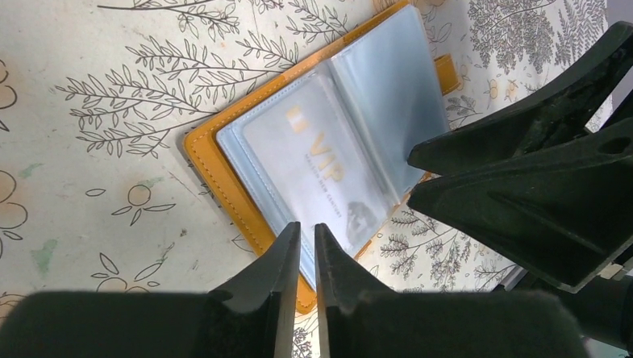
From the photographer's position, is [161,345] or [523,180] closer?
[161,345]

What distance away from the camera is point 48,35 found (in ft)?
0.378

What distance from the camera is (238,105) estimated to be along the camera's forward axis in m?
0.151

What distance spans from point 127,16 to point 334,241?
11.3 centimetres

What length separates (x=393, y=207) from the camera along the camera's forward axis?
0.677 ft

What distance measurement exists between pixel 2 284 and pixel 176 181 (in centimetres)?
6.4

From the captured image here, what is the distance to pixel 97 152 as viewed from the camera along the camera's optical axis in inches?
4.90

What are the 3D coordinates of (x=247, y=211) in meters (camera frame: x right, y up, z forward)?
(-0.030, -0.015, 0.153)

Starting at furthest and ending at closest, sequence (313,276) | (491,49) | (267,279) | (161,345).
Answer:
1. (491,49)
2. (313,276)
3. (267,279)
4. (161,345)

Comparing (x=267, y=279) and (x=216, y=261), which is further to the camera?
(x=216, y=261)

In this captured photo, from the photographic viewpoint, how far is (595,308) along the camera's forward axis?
28.7 cm

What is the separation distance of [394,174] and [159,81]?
0.431ft

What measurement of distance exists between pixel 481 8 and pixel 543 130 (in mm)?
128

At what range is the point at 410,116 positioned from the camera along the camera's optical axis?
20.9cm

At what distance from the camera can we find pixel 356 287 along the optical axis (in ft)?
0.264

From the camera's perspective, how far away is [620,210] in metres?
0.139

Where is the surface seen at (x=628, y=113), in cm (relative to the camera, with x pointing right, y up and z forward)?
(14.9, 3.1, 16.6)

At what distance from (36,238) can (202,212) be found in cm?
5.7

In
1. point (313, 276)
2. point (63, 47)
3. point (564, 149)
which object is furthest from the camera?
point (313, 276)

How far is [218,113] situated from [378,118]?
8.9cm

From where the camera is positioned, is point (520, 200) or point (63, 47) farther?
point (520, 200)

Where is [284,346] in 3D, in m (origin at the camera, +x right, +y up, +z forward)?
(-0.009, -0.046, 0.094)

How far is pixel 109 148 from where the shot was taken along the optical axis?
12.7cm
